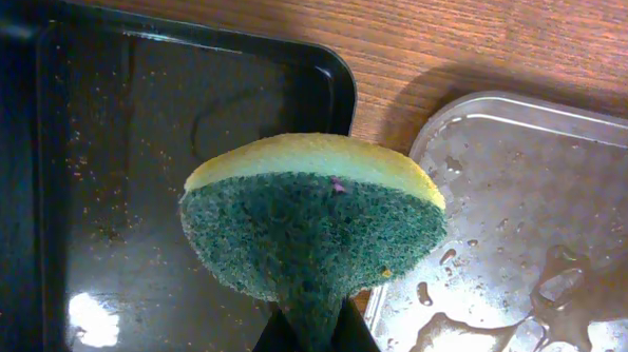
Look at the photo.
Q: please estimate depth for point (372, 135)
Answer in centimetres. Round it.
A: approximately 22 cm
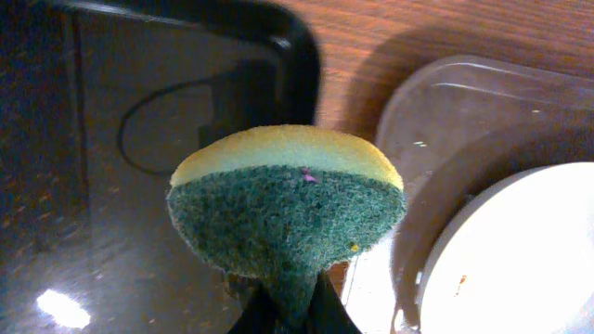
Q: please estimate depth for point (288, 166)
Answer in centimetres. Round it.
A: approximately 7 cm
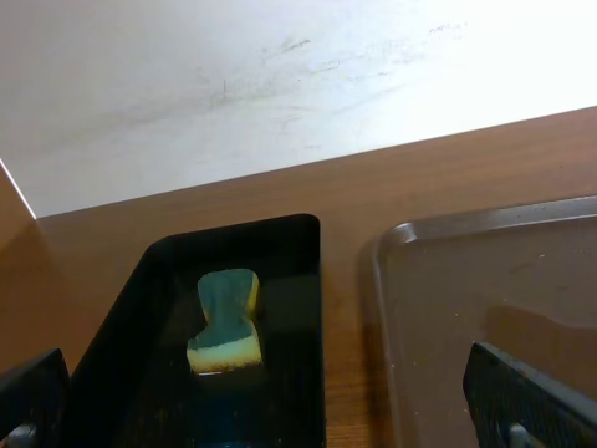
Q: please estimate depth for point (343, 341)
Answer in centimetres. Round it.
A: approximately 32 cm
